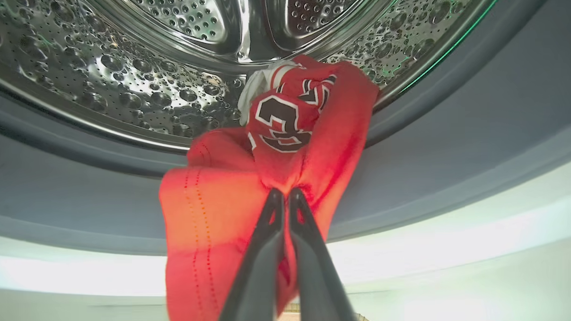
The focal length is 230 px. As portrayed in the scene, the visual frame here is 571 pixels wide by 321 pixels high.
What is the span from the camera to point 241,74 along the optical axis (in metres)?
0.407

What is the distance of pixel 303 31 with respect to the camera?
388mm

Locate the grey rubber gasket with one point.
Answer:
[453,143]

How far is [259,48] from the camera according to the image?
1.331 feet

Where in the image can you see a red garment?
(284, 143)

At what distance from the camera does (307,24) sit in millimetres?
380
